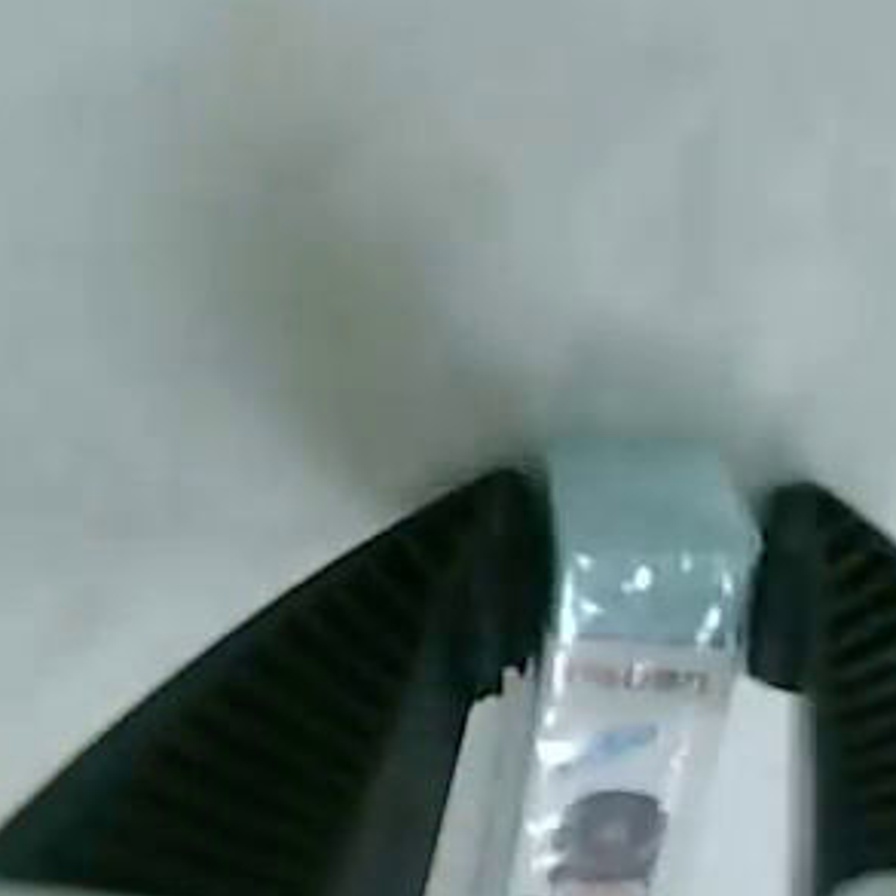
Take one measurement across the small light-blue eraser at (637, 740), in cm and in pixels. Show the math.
Real size ≈ 1.7 cm
Edge pixels: (528, 723), (718, 754)
Apparent size = √((718 − 528)² + (754 − 723)²) = 193 px
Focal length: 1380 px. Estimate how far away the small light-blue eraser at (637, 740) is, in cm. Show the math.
Depth = focal length × real size / apparent size = 1380 × 1.7 / 193 = 12.2 cm
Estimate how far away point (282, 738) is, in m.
0.095
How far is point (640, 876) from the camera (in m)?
0.123
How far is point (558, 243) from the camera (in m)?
0.116
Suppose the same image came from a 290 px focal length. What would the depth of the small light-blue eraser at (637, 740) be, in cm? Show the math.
Depth = focal length × real size / apparent size = 290 × 1.7 / 193 = 2.6 cm
